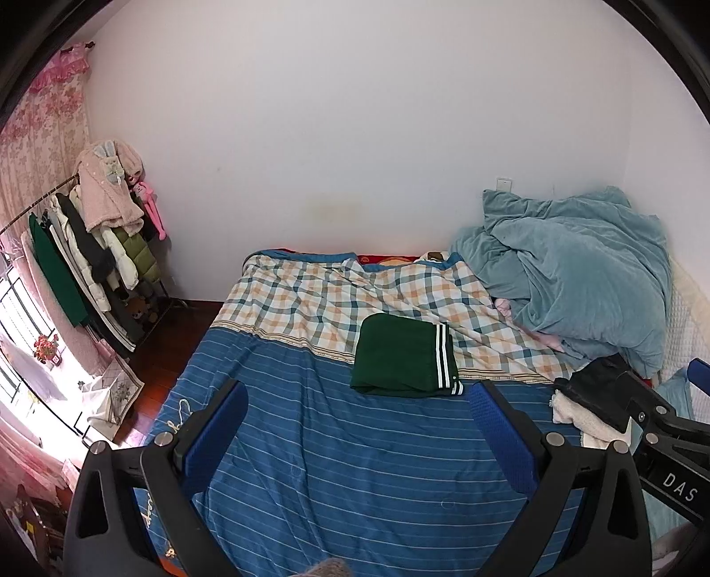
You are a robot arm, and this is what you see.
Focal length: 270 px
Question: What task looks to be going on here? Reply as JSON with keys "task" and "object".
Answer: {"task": "folding clothes", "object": "dark green garment"}

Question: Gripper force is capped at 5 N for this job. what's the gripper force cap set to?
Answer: The gripper force is capped at 5 N.

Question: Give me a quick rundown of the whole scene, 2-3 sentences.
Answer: A bedroom with pale walls, seen from above a bed between two dark gripper jaws. A rack of hanging clothes stands by a pink-curtained window on the left, and a rumpled light teal blanket is heaped at the right of the bed. A dark green garment lies near the middle of the bed.

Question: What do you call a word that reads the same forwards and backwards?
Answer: A palindrome

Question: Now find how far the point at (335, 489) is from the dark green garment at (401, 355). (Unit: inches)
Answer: Just about 14.5 inches.

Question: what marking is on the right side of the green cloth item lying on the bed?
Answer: White stripes

